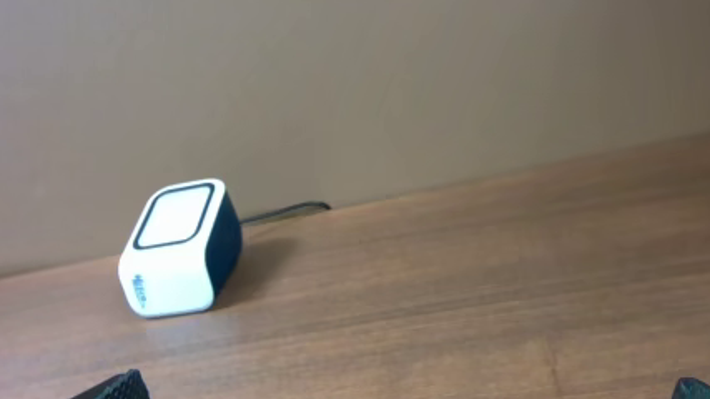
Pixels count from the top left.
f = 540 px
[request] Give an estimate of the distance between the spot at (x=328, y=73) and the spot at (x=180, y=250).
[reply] 23.4 centimetres
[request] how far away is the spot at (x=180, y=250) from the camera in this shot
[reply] 50.6 centimetres
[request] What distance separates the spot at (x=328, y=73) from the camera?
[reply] 58.2 centimetres
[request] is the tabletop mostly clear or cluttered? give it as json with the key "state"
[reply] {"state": "mostly clear"}
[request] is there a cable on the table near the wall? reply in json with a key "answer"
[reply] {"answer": "yes"}
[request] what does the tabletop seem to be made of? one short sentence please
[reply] it looks like it's made of wood or a wood-look laminate.
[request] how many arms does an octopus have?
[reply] eight arms
